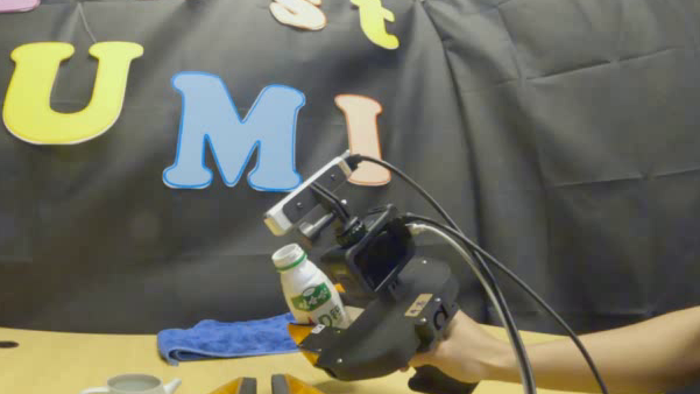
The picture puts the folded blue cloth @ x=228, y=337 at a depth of 26.0 in.
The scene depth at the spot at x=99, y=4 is 30.0 in.
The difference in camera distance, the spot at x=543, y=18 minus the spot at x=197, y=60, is 5.9 in.
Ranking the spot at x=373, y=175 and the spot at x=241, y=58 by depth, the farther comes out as the spot at x=373, y=175.
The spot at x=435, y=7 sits 55.3 in from the camera.
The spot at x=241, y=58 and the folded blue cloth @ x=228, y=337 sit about 31.9 in from each other.
